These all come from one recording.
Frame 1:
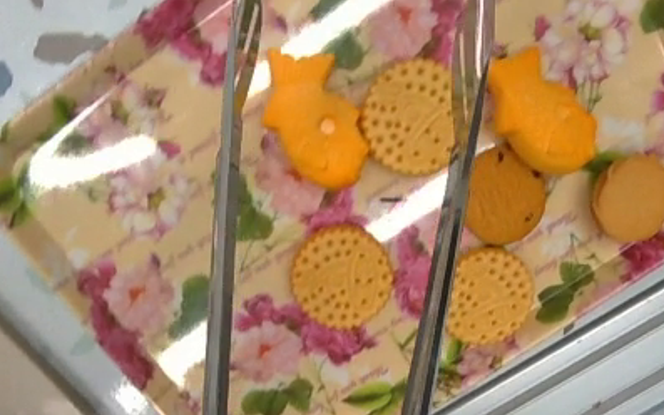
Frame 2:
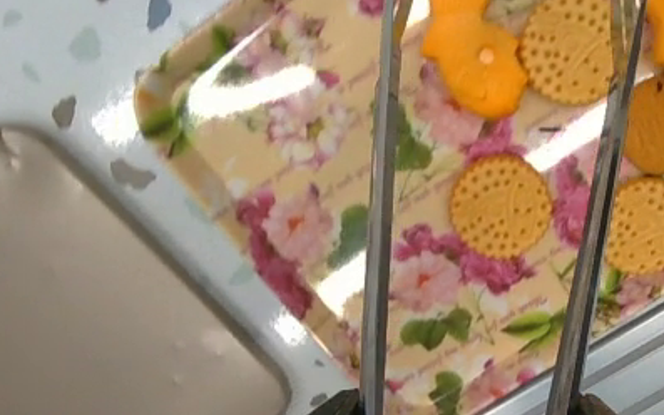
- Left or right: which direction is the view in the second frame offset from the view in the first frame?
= left
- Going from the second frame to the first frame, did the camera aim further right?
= yes
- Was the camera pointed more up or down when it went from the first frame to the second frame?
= down
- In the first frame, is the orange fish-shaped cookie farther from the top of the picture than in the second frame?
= yes
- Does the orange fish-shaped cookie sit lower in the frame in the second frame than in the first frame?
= no
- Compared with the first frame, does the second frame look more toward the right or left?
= left
